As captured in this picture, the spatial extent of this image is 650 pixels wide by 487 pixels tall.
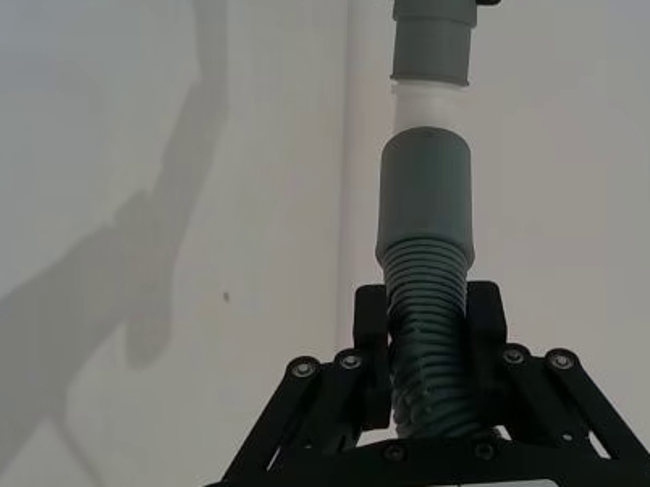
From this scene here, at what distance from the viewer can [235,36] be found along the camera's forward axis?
25.4cm

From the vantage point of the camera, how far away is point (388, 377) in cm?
15.3

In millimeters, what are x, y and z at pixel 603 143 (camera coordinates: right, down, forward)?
(204, -74, 444)

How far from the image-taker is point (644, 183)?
0.427 meters

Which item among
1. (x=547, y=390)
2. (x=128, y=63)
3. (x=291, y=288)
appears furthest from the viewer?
(x=291, y=288)

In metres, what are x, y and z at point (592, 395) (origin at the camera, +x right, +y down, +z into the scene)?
(0.060, 0.034, 0.136)

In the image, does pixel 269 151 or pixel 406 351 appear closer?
pixel 406 351

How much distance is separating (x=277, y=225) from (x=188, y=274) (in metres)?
0.057

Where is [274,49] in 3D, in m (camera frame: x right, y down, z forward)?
(-0.021, -0.083, 0.277)

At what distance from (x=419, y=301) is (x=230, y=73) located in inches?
5.22

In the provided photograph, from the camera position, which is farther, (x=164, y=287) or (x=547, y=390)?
(x=164, y=287)

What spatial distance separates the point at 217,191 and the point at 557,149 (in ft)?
1.005

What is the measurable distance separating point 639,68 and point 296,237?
313 millimetres

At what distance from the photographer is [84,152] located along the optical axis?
192 mm

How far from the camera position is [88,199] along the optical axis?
0.635 feet

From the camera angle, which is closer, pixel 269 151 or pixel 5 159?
pixel 5 159

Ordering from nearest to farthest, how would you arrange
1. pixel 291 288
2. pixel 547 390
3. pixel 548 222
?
pixel 547 390 → pixel 291 288 → pixel 548 222

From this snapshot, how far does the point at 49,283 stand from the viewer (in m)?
0.183

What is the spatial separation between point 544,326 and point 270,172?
26.5cm

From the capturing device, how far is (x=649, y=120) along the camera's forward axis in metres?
0.432

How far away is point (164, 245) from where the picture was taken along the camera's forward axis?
0.716 ft

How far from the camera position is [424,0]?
17.6 centimetres

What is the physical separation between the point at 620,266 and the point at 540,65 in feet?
0.538
